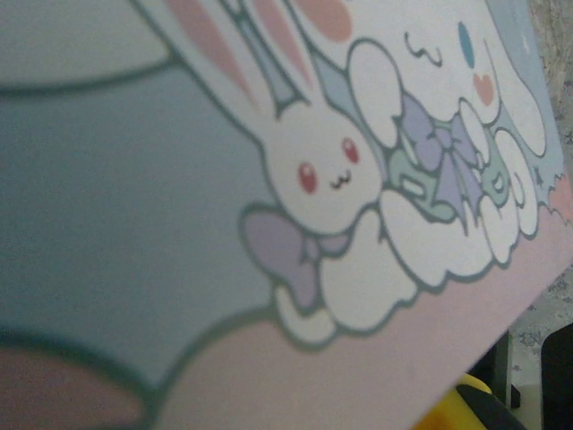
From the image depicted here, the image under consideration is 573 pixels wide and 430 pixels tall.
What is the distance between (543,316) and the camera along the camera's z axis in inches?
23.20

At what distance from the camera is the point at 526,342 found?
0.61 m

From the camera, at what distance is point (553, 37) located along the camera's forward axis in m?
0.43

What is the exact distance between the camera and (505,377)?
0.468ft

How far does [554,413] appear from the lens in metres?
0.11
